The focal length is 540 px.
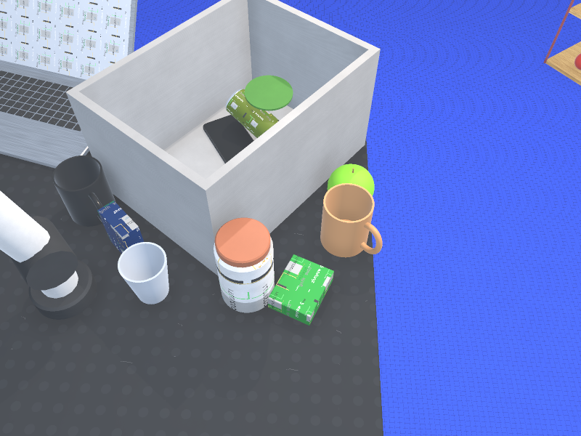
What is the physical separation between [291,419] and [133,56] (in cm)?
60.8

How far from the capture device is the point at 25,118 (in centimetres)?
108.3

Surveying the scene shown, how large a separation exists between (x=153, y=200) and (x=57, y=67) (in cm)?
50.2

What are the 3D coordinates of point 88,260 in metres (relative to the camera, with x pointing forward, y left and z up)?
(0.894, 0.333, -0.070)

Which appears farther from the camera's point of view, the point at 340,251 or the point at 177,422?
the point at 340,251

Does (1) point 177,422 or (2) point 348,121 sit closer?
(1) point 177,422

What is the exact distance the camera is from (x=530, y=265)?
5.729 ft

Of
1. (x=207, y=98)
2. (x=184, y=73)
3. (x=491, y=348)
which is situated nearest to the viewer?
(x=184, y=73)

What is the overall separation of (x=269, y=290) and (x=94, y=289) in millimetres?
276

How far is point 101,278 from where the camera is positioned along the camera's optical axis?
87.3 cm

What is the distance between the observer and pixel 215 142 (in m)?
1.05

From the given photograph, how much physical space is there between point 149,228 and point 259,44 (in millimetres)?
422

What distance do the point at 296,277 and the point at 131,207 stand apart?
33.2cm

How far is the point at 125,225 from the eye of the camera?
830 millimetres

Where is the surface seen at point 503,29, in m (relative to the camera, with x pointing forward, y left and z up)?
(2.546, -1.004, 0.888)

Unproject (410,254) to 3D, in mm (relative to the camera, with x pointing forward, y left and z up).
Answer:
(1768, -393, -120)

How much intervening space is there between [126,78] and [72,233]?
11.01 inches

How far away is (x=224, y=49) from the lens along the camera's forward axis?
102.8cm

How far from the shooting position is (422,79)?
7.598ft

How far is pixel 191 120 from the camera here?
3.492ft

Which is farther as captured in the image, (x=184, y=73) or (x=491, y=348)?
(x=491, y=348)

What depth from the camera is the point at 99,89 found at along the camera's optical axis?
846 mm

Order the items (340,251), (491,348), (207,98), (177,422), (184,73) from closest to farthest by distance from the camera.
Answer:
(177,422) → (340,251) → (184,73) → (207,98) → (491,348)
